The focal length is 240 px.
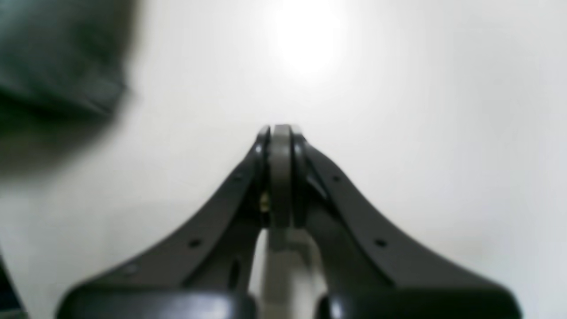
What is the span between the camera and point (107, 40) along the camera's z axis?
0.414ft

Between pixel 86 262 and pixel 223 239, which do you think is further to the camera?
pixel 86 262

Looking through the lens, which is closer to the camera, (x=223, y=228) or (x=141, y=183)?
(x=223, y=228)

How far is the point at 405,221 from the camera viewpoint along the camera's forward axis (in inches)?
4.50

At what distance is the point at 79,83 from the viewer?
4.69 inches

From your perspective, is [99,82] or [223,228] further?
[99,82]

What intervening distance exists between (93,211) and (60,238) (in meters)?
0.025

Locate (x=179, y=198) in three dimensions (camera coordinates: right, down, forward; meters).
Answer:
(-0.051, 0.019, 0.119)

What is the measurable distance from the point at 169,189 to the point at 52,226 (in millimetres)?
71

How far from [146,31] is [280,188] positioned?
110 mm

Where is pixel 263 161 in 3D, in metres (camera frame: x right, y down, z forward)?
(-0.008, 0.001, 0.095)

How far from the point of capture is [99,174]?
4.93 inches

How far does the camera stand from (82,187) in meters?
0.126

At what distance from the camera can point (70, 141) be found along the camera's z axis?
12.8cm

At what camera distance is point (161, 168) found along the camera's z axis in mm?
121

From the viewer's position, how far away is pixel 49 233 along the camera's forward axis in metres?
0.128

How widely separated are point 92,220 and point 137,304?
0.117 meters
